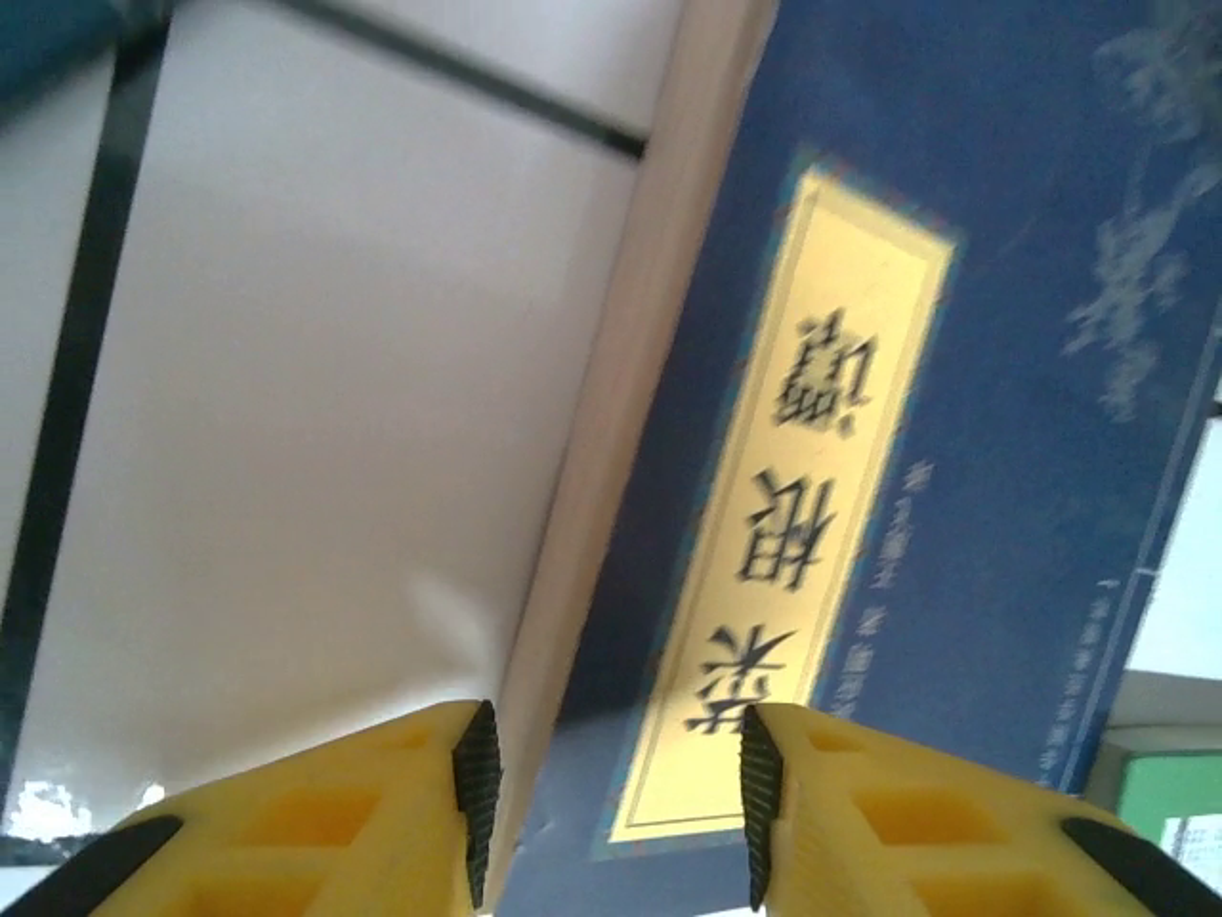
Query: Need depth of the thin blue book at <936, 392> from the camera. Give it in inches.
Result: 4 in
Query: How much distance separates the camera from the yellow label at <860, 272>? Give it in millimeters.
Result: 103 mm
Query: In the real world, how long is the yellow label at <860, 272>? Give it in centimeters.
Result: 9 cm
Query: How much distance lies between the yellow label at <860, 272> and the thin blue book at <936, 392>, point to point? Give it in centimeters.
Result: 2 cm
